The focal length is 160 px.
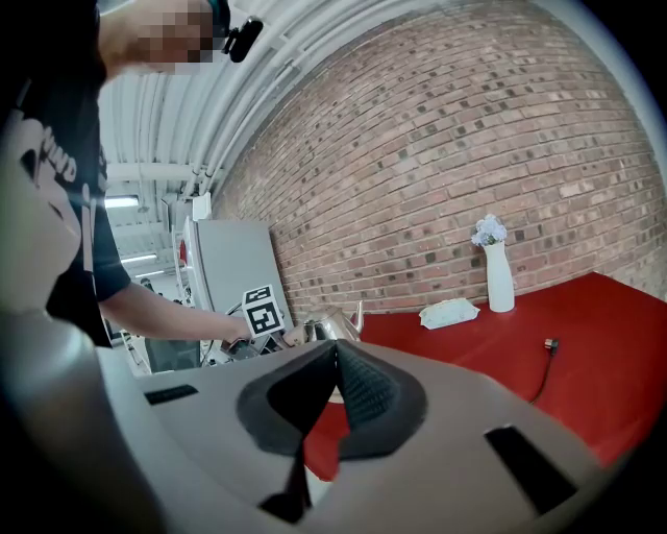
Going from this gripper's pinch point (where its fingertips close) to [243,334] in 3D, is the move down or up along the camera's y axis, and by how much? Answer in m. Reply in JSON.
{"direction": "down", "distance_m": 0.088}

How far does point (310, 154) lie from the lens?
0.868 meters

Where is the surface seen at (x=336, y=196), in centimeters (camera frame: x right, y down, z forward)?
(0.7, -36.3, 81.3)

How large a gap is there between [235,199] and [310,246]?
51.95 inches

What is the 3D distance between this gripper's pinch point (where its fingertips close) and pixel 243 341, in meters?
0.264

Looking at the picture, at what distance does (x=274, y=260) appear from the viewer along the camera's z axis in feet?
3.655

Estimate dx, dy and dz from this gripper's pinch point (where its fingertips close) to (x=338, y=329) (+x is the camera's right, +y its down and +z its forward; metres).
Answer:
(0.014, 0.090, 0.221)

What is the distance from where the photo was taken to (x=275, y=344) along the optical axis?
288 millimetres

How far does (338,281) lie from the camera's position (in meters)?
0.898

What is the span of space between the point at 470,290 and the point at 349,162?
82.1 centimetres

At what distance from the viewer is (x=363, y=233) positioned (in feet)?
2.496

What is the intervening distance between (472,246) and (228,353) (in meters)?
0.828

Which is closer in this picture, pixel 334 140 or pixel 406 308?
pixel 406 308

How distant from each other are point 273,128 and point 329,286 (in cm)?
137.2

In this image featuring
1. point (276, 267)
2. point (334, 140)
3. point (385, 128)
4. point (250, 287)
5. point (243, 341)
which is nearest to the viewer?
point (243, 341)

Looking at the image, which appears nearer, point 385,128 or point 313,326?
point 313,326

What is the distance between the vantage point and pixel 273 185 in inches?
43.86

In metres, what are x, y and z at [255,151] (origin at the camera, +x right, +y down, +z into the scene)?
(-0.751, -1.063, 1.218)

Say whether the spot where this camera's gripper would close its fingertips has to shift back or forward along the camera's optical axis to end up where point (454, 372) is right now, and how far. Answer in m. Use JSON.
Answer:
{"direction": "back", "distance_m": 0.048}

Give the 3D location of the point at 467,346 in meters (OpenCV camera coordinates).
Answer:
(0.359, 0.225, 0.321)

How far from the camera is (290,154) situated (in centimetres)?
96.3

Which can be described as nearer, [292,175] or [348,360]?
[348,360]

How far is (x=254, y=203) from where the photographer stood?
131.2 centimetres

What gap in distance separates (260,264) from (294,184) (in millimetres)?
593

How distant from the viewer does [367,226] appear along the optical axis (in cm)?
74.4

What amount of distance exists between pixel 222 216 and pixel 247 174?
3.022 ft

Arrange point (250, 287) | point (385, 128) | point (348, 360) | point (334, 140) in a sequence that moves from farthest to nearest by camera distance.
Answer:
point (250, 287), point (334, 140), point (385, 128), point (348, 360)
